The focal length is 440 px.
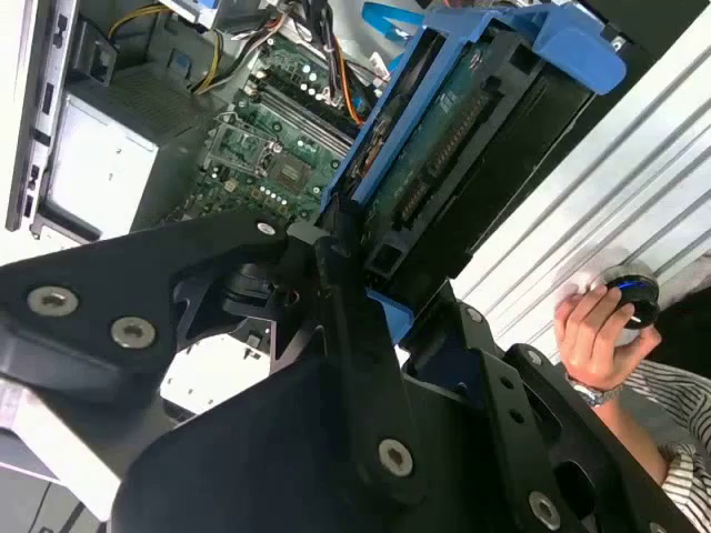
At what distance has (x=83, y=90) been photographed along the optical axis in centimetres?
36.0

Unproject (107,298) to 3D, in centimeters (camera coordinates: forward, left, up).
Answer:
(7.3, 4.1, -0.6)

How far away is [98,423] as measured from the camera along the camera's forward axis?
0.215ft

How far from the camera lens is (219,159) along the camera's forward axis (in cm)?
52.4

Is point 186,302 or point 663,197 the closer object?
point 186,302

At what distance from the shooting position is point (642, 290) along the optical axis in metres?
0.503

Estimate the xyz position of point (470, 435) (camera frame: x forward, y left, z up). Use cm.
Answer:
(8.6, -2.3, -3.4)

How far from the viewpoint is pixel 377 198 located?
0.467ft

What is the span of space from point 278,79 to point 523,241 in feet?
1.139

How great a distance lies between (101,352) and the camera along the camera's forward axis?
0.211ft

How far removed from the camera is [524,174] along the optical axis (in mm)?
110

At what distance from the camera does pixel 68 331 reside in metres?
0.065

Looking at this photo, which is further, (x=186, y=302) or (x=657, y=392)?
(x=657, y=392)

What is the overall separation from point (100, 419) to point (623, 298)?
56.8 centimetres

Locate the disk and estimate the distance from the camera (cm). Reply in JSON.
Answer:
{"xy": [468, 143], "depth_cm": 10.9}

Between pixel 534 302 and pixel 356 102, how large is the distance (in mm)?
354

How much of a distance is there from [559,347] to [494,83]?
542 mm

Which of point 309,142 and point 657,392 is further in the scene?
point 657,392
